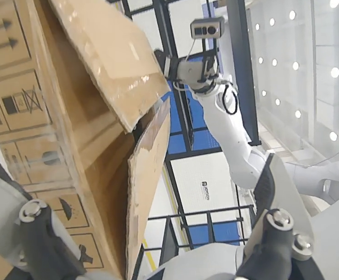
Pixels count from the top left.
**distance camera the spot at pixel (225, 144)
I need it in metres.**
It's roughly 0.587 metres from the lens.

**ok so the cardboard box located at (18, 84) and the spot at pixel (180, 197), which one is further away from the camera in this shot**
My answer is the spot at pixel (180, 197).

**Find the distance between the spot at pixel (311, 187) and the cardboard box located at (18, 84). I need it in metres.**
Just about 0.685 metres.

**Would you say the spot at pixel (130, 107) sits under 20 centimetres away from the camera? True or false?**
True.

